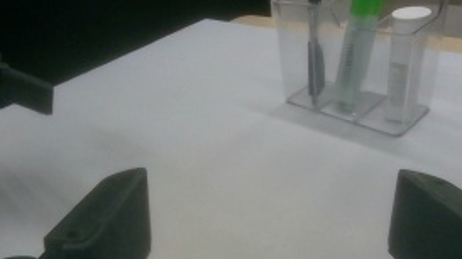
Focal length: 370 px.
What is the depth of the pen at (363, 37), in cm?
28.8
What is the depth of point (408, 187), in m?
0.091
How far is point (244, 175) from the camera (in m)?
0.299
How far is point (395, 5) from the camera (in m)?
0.304
